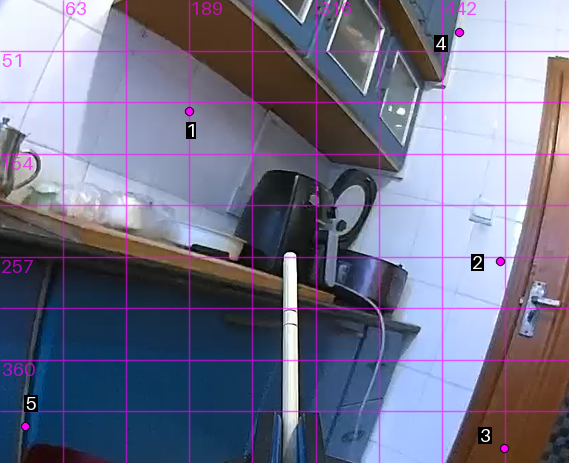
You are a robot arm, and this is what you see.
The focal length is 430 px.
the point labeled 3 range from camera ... 110.2 centimetres
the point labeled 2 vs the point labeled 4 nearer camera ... the point labeled 2
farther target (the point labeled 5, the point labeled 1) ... the point labeled 1
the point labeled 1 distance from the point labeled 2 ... 108.0 centimetres
